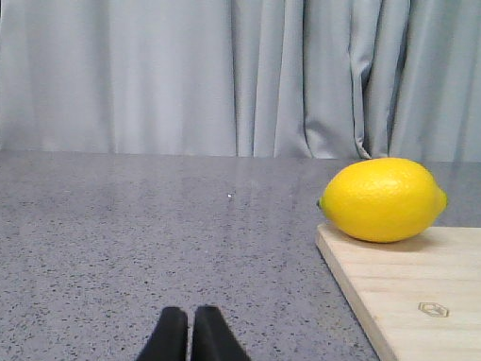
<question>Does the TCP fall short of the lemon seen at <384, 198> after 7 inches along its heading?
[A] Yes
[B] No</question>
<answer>A</answer>
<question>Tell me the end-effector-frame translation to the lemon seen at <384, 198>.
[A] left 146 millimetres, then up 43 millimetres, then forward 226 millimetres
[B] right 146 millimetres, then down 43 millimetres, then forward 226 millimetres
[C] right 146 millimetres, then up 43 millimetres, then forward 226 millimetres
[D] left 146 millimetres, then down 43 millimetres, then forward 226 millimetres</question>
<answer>B</answer>
